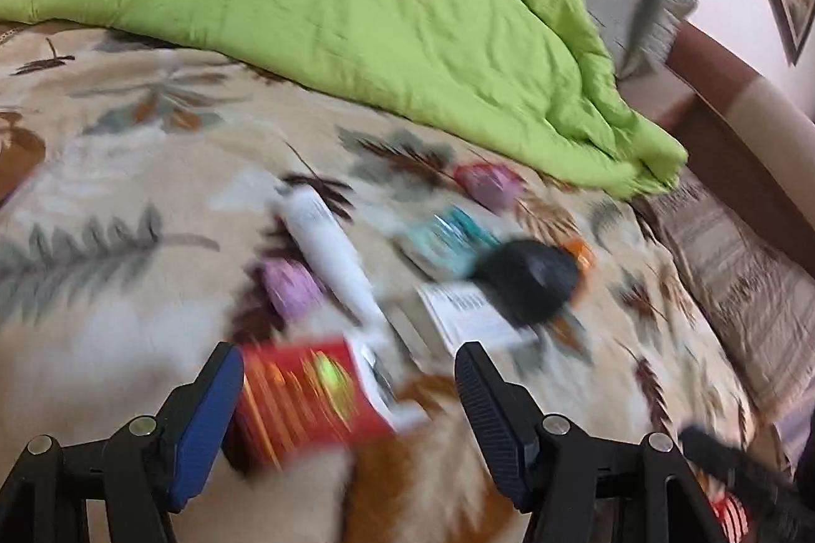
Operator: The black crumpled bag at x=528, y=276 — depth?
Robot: 24.2 cm
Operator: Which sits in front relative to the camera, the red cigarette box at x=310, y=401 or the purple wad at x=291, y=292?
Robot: the red cigarette box
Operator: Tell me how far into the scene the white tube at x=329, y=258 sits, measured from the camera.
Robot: 23.0 cm
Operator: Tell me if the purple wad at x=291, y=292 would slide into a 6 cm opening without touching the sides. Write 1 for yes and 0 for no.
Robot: 1
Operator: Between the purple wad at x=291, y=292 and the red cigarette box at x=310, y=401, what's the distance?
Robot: 6.4 cm
